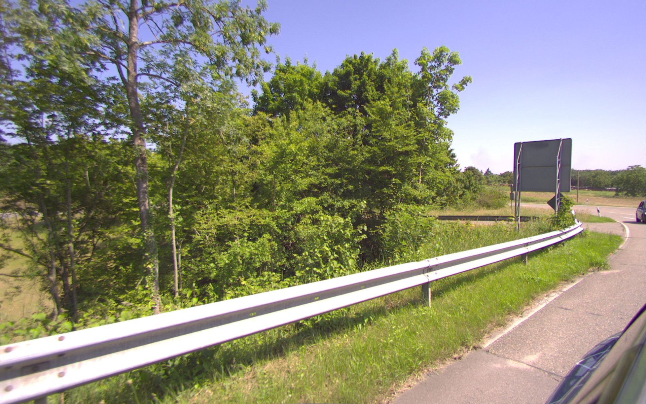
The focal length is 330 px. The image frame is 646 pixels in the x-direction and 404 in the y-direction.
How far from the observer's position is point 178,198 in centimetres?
1022

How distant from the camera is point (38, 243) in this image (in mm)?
7504

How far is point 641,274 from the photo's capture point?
6790 millimetres

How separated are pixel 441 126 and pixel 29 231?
46.5ft

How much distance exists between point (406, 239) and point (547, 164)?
782cm

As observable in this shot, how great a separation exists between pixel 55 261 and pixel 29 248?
62 centimetres

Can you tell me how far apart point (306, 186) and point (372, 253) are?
19.9 feet

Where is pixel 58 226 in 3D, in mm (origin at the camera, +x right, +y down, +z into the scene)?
(-5492, 565, 7056)

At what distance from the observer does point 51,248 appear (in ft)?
24.1

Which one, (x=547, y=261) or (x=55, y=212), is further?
(x=55, y=212)

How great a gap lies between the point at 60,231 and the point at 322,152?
837 centimetres

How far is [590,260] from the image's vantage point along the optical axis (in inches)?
301

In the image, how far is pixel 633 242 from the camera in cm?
1192

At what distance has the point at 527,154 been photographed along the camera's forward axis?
45.8 feet

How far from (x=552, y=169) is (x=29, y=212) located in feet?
55.1

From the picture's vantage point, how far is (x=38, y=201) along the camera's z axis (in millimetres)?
7599

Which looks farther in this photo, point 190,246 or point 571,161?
point 571,161

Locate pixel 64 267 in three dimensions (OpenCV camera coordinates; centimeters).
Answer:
(-599, 157, 789)

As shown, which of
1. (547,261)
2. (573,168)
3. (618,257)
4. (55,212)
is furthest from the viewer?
(573,168)

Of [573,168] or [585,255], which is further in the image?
[573,168]

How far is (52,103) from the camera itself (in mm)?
7415

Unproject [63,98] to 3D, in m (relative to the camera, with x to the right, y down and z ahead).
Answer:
(-5.18, -1.95, 6.77)

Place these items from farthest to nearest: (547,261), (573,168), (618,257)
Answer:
(573,168), (618,257), (547,261)
